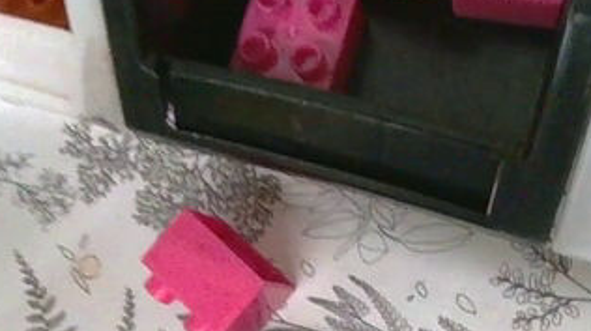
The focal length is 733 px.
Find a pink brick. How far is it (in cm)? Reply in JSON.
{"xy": [215, 276], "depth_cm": 19.2}
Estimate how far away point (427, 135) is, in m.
0.176
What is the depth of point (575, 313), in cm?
20.1
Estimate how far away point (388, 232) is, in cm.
21.7
